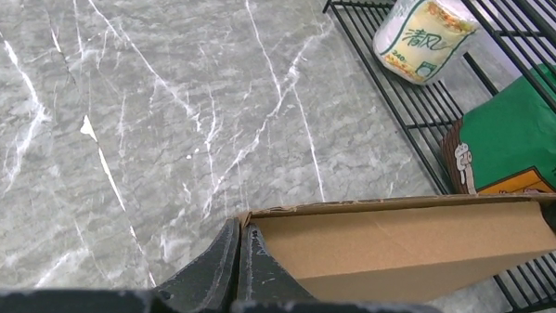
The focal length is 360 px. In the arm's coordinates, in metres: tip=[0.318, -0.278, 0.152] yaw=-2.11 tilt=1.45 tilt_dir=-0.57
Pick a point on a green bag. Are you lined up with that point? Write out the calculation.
Green bag: at (498, 149)
Going straight down, the gripper lands at: (197, 311)
Error right in the picture ≈ 0.244 m
Error up in the picture ≈ 0.140 m
Picture right, in the arm's axes = (cos(yaw), sin(yaw)) = (cos(-2.11), sin(-2.11)) = (-0.513, -0.858)
Picture up, in the arm's axes = (-sin(yaw), cos(yaw)) = (0.858, -0.513)
Move = error right × picture right + error up × picture up = 0.244 × (-0.513, -0.858) + 0.140 × (0.858, -0.513) = (-0.005, -0.281) m
Goal = tip + move = (0.318, -0.278) + (-0.005, -0.281) = (0.313, -0.559) m
Distance to move = √((-0.005)² + (-0.281)²) = 0.281 m
Lined up (within 0.02 m)? 0.281 ≥ 0.02, so no
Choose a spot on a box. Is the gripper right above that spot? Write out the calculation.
Box: at (395, 250)
Going straight down, the gripper lands at: (197, 311)
Error right in the picture ≈ 0.079 m
Error up in the picture ≈ 0.005 m
Picture right, in the arm's axes = (cos(yaw), sin(yaw)) = (cos(-2.11), sin(-2.11)) = (-0.513, -0.858)
Picture up, in the arm's axes = (-sin(yaw), cos(yaw)) = (0.858, -0.513)
Move = error right × picture right + error up × picture up = 0.079 × (-0.513, -0.858) + 0.005 × (0.858, -0.513) = (-0.036, -0.070) m
Goal = tip + move = (0.318, -0.278) + (-0.036, -0.070) = (0.282, -0.348) m
Distance to move = √((-0.036)² + (-0.070)²) = 0.079 m
Lined up (within 0.02 m)? 0.079 ≥ 0.02, so no
